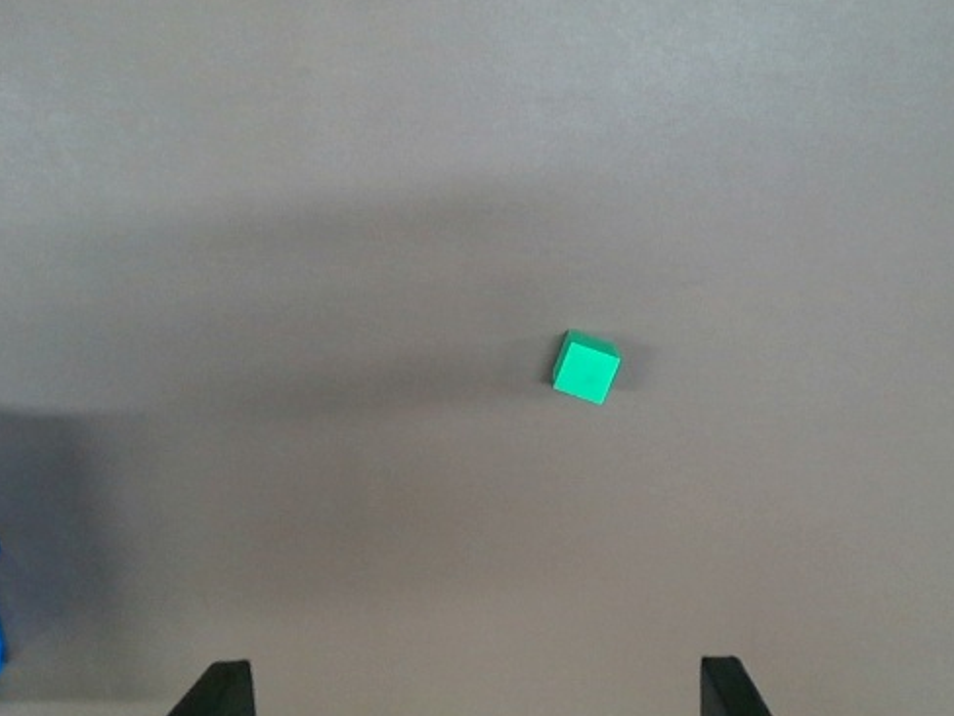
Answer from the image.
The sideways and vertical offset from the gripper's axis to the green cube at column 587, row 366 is 5 cm right and 4 cm up.
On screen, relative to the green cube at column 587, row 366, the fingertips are lower.
